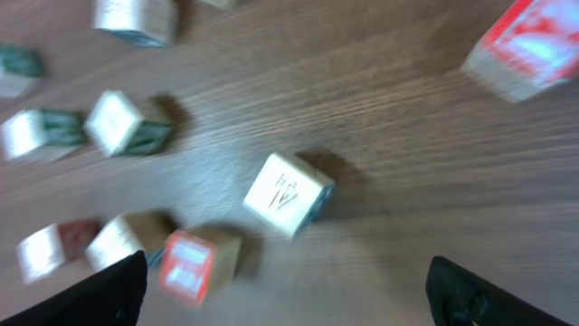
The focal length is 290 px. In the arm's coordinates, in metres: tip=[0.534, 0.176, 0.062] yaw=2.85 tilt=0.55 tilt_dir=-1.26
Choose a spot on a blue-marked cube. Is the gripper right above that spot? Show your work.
Blue-marked cube: pixel (289, 192)
Spot straight below the gripper: (329, 228)
Error right in the image ~ -0.013 m
Error up in the image ~ 0.021 m
Image right, in the arm's axes = (cos(yaw), sin(yaw)) = (cos(2.85), sin(2.85)) = (-0.958, 0.287)
Image up, in the arm's axes = (-sin(yaw), cos(yaw)) = (-0.287, -0.958)
Move = error right * image right + error up * image up = -0.013 * (-0.958, 0.287) + 0.021 * (-0.287, -0.958) = (0.006, -0.024) m
New position = tip + move = (0.534, 0.176) + (0.006, -0.024) = (0.540, 0.152) m
Distance to move = sqrt(0.006**2 + (-0.024)**2) = 0.025 m
Lined up (within 0.02 m)? 0.025 >= 0.02, so no
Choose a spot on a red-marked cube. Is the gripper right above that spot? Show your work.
Red-marked cube: pixel (195, 263)
Spot straight below the gripper: (329, 228)
Error right in the image ~ -0.065 m
Error up in the image ~ -0.019 m
Image right, in the arm's axes = (cos(yaw), sin(yaw)) = (cos(2.85), sin(2.85)) = (-0.958, 0.287)
Image up, in the arm's axes = (-sin(yaw), cos(yaw)) = (-0.287, -0.958)
Move = error right * image right + error up * image up = -0.065 * (-0.958, 0.287) + (-0.019) * (-0.287, -0.958) = (0.068, 0.000) m
New position = tip + move = (0.534, 0.176) + (0.068, 0.000) = (0.602, 0.176) m
Distance to move = sqrt(0.068**2 + 0.000**2) = 0.068 m
Lined up (within 0.02 m)? 0.068 >= 0.02, so no
